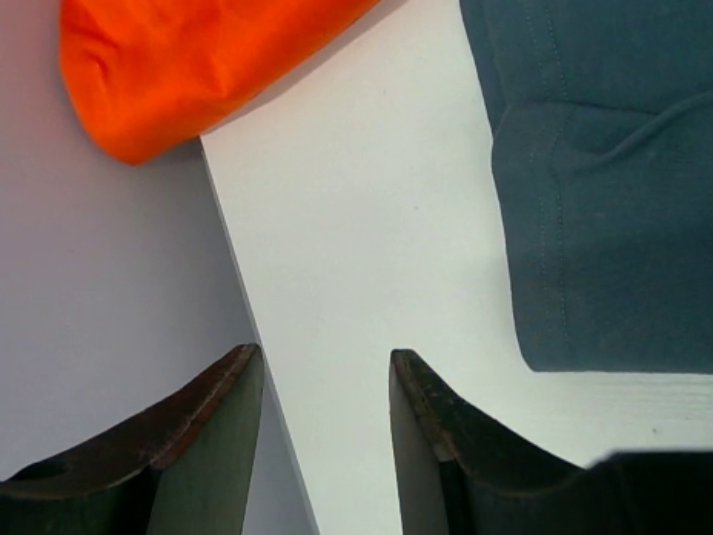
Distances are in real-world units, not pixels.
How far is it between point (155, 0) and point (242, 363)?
0.840ft

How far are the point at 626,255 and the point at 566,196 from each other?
2.8 centimetres

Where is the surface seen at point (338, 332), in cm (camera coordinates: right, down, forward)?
(-0.9, 3.5, 31.8)

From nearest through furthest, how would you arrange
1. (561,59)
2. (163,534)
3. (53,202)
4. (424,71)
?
(163,534)
(561,59)
(424,71)
(53,202)

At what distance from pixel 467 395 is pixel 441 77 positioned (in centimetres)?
13.7

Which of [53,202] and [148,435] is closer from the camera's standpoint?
[148,435]

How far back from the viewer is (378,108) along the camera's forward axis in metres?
0.264

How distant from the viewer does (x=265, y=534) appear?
0.417 metres

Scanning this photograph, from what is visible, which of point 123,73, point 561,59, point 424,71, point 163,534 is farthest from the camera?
point 123,73

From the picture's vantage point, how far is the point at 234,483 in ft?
0.372

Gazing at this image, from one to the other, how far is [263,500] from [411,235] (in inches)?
9.69

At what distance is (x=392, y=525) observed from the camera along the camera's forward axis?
1.081 feet

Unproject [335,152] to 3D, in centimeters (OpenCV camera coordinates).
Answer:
(-1.0, -5.4, 28.8)

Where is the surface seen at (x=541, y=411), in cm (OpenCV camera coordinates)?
(7.6, 5.9, 24.7)

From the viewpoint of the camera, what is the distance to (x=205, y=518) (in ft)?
0.296

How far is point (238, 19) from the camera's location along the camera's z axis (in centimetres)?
26.3

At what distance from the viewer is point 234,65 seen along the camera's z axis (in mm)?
273

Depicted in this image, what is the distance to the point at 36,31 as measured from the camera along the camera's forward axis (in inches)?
14.14

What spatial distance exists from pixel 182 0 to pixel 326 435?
0.805 ft

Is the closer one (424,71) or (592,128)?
(592,128)

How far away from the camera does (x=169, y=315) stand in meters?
0.395

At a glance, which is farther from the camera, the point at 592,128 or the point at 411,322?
the point at 411,322

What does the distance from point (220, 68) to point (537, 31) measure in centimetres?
14.5
